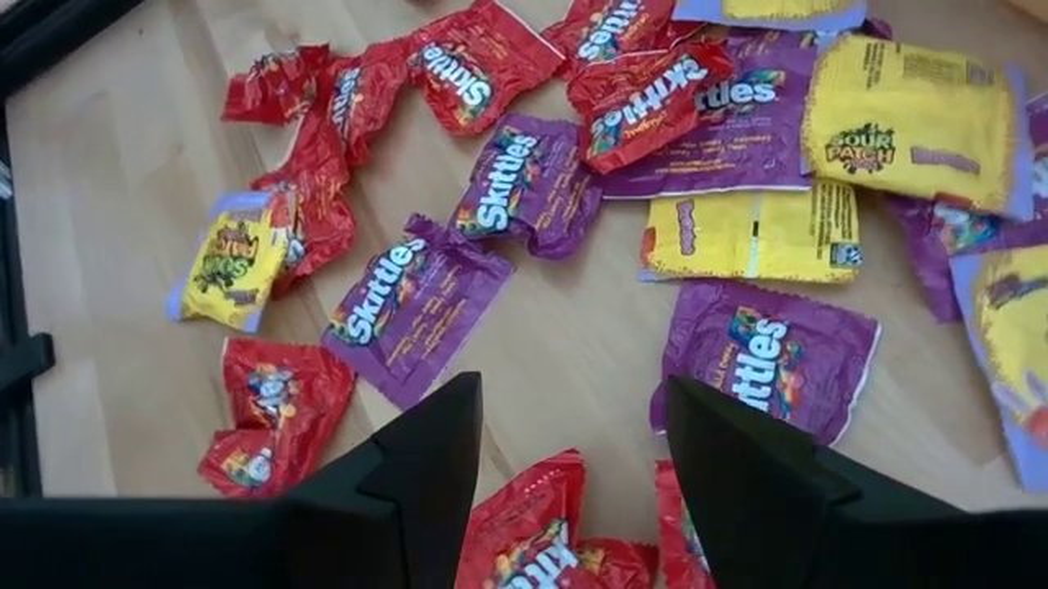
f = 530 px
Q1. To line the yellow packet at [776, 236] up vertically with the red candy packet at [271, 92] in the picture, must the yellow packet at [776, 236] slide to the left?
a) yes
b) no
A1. a)

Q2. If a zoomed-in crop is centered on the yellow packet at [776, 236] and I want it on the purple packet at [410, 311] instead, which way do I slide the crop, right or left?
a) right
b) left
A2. b)

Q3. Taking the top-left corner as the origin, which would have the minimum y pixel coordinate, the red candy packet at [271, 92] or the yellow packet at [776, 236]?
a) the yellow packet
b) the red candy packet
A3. b)

